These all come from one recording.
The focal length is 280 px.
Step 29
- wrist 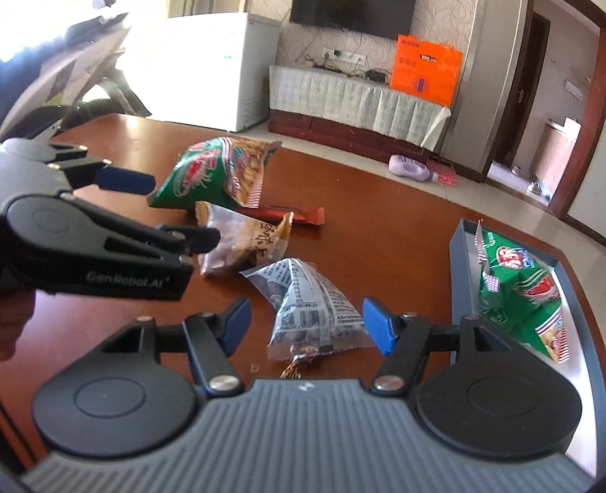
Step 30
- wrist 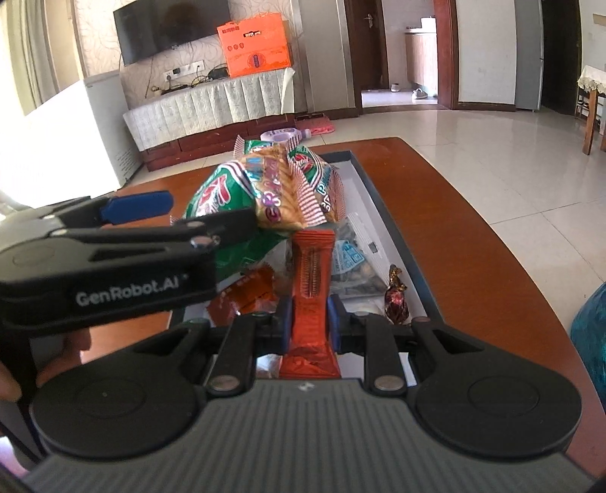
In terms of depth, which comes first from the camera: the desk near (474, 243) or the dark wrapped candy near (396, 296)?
The dark wrapped candy.
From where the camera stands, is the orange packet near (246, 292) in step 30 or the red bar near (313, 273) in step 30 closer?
Pretty sure it's the red bar.
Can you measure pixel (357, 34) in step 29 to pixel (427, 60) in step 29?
Somewhere around 69 centimetres.
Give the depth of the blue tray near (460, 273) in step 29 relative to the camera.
It's roughly 24 centimetres from the lens.
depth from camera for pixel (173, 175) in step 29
Approximately 25 centimetres.
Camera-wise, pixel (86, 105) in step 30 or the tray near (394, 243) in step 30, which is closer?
It looks like the tray near (394, 243) in step 30 is nearer.
